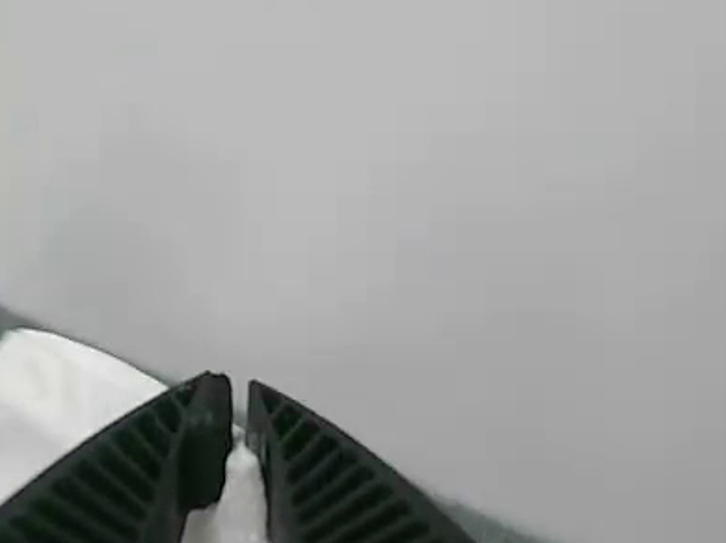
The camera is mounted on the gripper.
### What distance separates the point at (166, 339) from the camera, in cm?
Looks like 59.2 centimeters.

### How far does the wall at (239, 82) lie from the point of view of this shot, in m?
It's roughly 0.502 meters from the lens.

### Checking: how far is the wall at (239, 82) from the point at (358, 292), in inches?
Close to 6.1 inches.

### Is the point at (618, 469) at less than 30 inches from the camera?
Yes.

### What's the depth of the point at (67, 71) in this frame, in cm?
Roughly 51.2 centimeters.

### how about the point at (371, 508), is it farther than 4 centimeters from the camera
Yes.

